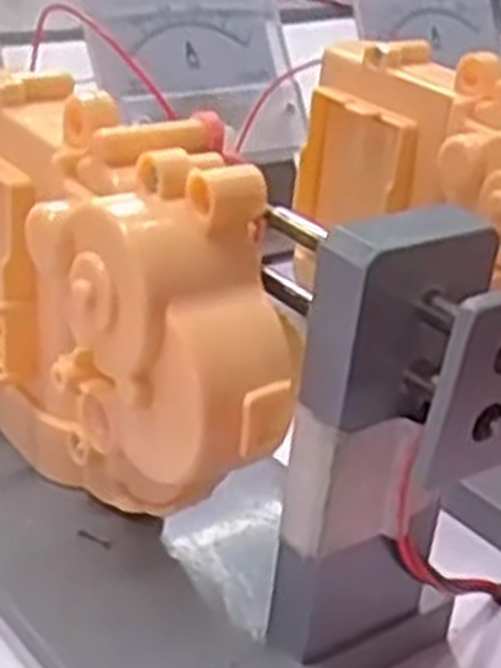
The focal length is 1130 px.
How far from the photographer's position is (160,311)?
0.559ft

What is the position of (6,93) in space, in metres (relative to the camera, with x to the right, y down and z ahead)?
(-0.045, -0.044, 0.212)

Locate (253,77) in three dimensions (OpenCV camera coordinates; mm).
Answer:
(1, -78, 352)

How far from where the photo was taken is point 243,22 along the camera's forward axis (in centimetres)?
35.3

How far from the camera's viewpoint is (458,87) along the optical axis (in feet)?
0.83

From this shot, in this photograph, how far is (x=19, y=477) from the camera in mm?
225

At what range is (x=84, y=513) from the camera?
0.22m

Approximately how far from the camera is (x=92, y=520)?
0.701 ft

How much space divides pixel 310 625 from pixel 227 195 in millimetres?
72

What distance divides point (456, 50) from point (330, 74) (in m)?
0.14

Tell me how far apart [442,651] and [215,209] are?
9.3 cm

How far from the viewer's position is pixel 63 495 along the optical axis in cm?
22.1

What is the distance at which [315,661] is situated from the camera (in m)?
0.18

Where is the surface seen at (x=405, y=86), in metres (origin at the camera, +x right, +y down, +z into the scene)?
(0.036, -0.057, 0.265)

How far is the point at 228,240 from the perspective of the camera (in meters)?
0.18
